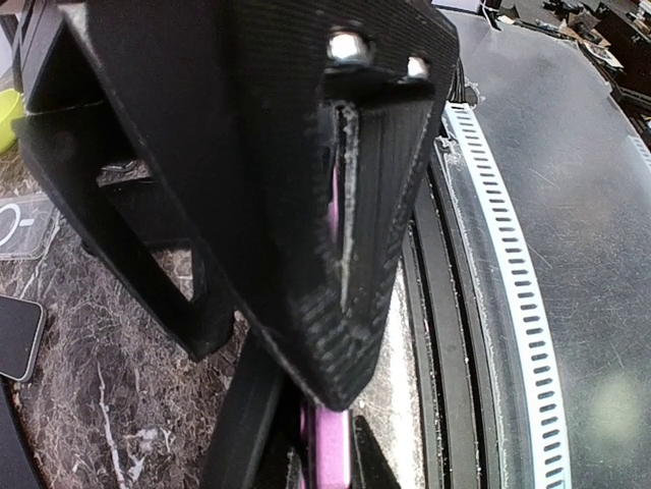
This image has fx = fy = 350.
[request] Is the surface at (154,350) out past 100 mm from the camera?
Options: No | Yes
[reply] Yes
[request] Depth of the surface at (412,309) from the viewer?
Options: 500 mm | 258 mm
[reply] 258 mm
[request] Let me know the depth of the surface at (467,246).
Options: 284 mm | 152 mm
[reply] 284 mm
